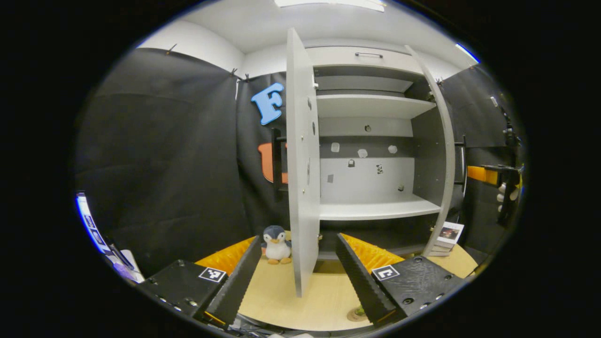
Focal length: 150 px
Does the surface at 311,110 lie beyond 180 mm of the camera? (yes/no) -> yes
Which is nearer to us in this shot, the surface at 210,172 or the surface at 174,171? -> the surface at 174,171
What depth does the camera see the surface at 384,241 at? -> 503 mm
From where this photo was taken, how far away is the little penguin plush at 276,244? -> 604 mm
